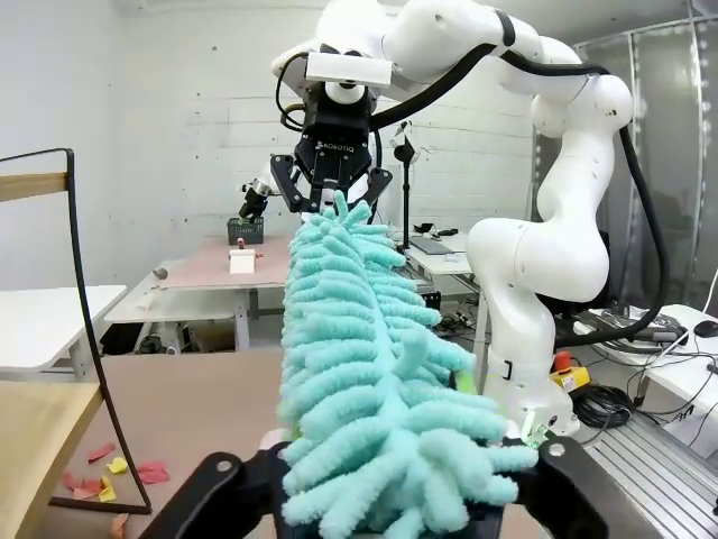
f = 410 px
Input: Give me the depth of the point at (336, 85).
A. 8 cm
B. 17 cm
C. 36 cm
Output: C.
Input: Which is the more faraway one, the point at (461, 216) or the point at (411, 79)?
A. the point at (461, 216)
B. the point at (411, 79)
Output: A.
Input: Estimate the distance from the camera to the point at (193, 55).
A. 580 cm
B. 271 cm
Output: B.
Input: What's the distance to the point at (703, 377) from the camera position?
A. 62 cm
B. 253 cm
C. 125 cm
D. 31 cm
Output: A.
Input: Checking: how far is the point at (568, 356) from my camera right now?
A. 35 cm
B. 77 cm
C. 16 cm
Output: B.
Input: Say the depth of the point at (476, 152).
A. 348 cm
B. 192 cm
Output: A.
